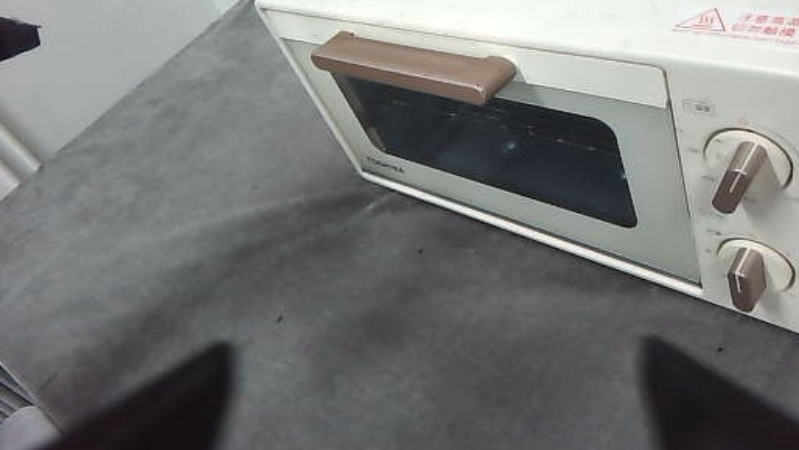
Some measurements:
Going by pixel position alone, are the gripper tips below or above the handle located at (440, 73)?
Below.
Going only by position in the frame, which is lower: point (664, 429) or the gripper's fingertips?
Point (664, 429).
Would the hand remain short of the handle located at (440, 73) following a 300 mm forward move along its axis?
No.
